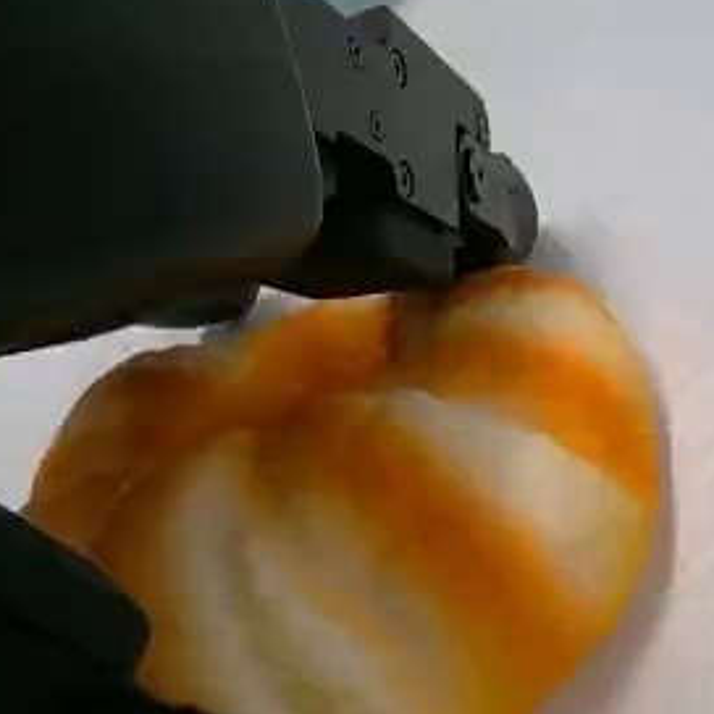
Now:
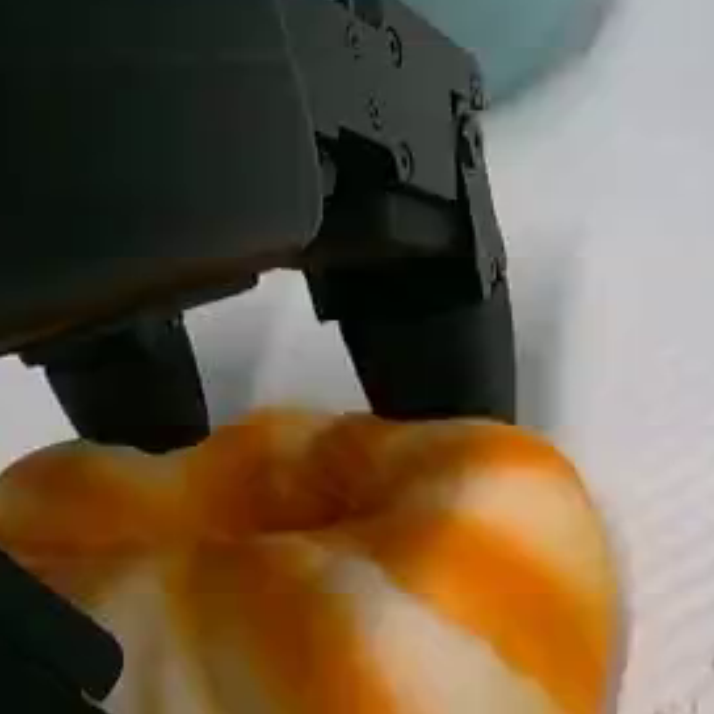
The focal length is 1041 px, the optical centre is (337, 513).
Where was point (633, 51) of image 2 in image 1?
[447, 9]
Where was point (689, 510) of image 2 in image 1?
hidden
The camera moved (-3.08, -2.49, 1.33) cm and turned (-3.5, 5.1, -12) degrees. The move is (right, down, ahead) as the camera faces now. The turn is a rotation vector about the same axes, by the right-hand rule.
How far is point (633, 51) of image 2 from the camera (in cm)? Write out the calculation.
Same point in image 1: (447, 9)
Lens distortion: too large to triangulate
Depth by eye ~ 20.4 cm
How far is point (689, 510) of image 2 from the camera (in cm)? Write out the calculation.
Same point in image 1: hidden, so can't triangulate
Depth by eye ~ 15.5 cm
